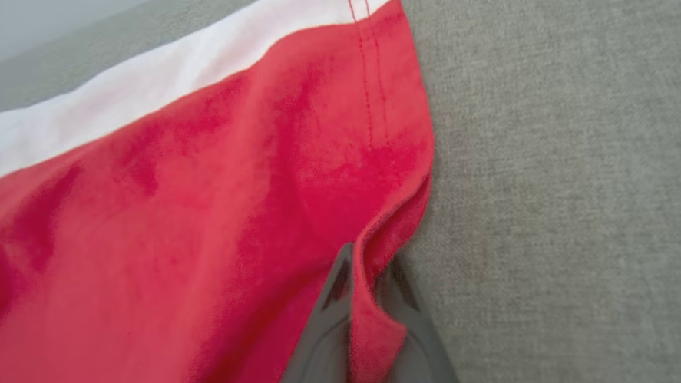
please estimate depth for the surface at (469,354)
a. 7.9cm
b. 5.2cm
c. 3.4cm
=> a
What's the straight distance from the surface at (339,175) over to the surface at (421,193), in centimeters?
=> 2.3cm
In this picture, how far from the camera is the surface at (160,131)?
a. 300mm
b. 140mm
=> b
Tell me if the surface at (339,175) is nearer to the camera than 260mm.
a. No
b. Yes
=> b
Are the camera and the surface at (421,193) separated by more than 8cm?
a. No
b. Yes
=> b
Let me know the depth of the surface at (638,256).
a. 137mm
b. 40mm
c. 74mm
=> c
